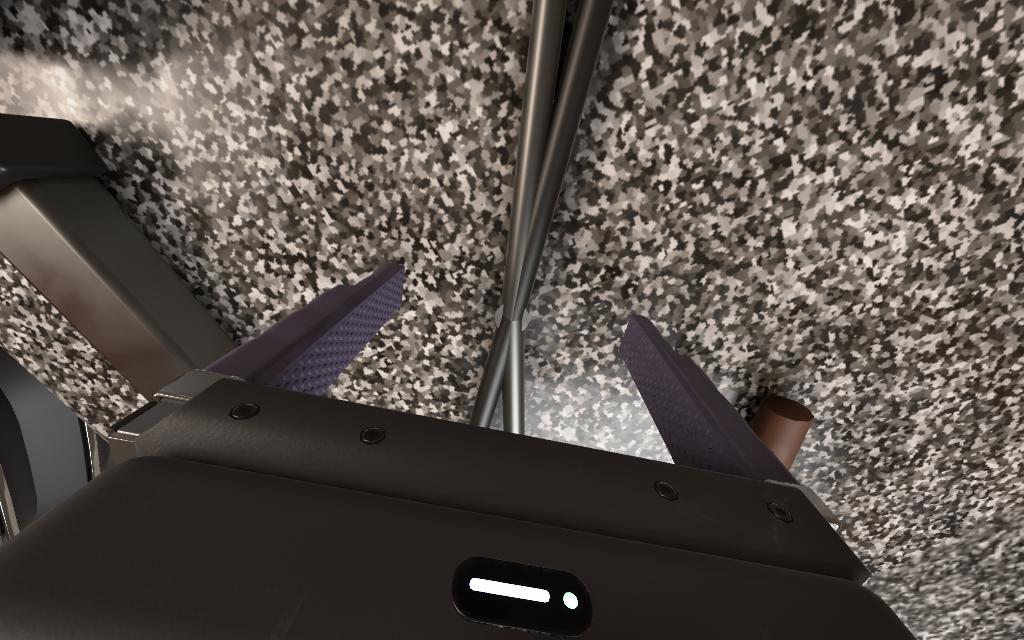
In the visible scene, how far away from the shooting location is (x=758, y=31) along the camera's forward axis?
0.182m

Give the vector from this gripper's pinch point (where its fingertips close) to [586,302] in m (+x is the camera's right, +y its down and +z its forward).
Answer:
(0.047, -0.005, 0.034)

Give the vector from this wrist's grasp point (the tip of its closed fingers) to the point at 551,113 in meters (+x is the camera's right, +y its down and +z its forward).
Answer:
(0.019, -0.102, -0.018)

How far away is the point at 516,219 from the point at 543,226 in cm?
1.6

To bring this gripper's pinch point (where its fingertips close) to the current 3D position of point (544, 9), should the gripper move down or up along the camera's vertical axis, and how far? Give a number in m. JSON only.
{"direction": "up", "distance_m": 0.138}

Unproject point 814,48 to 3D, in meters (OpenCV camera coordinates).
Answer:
(0.152, -0.137, 0.184)

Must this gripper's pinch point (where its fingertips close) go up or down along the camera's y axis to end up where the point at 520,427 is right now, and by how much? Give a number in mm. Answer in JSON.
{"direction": "down", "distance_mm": 85}

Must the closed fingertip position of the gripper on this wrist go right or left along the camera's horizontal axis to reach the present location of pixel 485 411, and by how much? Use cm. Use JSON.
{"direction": "left", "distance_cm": 2.1}

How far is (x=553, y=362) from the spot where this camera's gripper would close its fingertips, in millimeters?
70

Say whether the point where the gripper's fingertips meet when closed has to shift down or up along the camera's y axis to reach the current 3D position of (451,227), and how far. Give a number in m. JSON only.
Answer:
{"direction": "up", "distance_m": 0.051}

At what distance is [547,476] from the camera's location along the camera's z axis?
0.069 metres

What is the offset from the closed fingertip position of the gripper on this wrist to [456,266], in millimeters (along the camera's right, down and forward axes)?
(-38, -28, 28)

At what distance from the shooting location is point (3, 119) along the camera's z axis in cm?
18.2

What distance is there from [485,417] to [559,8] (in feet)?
0.781

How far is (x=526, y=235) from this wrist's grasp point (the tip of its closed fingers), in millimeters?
43

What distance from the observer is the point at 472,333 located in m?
0.255

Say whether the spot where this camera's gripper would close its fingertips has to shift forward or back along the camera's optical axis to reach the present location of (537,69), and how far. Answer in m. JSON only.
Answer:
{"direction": "back", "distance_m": 0.030}

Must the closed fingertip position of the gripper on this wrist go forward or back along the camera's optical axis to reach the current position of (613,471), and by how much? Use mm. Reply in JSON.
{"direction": "back", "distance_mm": 134}

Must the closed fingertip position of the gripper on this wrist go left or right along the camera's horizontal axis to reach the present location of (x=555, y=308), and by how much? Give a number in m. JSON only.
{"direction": "right", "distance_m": 0.027}

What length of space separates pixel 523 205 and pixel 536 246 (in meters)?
0.024
